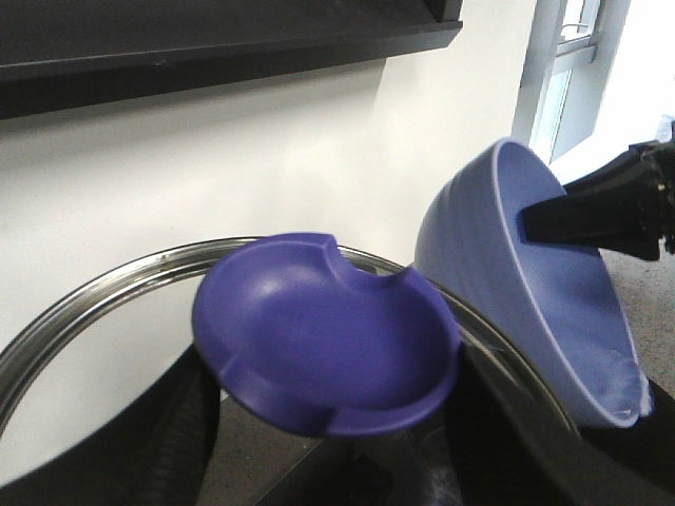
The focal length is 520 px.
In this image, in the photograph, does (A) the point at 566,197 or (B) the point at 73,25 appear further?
(A) the point at 566,197

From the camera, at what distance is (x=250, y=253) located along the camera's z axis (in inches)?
4.89

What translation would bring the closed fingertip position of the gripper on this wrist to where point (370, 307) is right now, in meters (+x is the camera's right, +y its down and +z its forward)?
(0.008, -0.015, 0.006)

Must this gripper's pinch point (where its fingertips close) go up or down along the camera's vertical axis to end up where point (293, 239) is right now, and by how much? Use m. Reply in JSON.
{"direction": "up", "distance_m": 0.031}

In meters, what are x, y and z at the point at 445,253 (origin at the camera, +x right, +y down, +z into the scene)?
(0.050, 0.010, 0.243)

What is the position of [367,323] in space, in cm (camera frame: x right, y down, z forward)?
(0.7, 2.1, 11.9)

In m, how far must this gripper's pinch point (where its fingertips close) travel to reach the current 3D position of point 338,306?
0.017

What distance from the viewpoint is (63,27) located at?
0.231m

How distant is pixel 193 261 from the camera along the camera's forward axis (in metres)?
0.172

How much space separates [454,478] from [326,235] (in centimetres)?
7.2

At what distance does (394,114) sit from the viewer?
564 mm

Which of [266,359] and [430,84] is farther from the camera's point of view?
[430,84]

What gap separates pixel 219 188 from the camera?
0.403 metres

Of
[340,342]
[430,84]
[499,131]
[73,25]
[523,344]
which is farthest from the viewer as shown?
[499,131]

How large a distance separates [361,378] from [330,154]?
407mm

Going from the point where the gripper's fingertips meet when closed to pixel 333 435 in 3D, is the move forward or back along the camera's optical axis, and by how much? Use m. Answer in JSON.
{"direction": "back", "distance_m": 0.023}

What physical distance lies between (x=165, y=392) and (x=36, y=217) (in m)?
0.260

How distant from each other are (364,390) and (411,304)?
2.5cm

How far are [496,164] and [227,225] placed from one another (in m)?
0.245

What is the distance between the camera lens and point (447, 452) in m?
0.083

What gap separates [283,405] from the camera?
0.095 metres

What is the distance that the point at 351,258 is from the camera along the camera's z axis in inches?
7.94

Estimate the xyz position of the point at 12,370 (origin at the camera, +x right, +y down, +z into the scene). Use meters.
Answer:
(-0.088, 0.037, 0.142)

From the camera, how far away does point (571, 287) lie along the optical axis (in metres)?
0.312

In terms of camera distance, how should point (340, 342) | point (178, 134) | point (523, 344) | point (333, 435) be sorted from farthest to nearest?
1. point (178, 134)
2. point (523, 344)
3. point (340, 342)
4. point (333, 435)

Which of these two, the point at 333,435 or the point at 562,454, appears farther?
the point at 333,435

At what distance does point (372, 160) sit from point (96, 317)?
1.410ft
